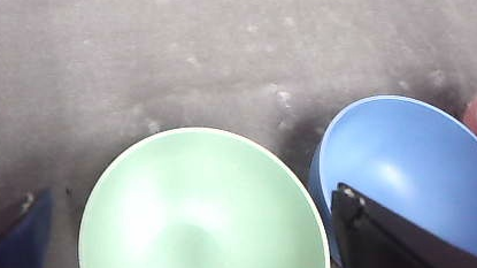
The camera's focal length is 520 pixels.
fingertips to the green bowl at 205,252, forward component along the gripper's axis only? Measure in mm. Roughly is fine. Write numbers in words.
one hundred ninety-five millimetres
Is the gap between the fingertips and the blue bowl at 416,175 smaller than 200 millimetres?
no
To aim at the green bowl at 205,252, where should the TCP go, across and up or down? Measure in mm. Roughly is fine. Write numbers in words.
right by eight millimetres, down by one hundred sixty-two millimetres
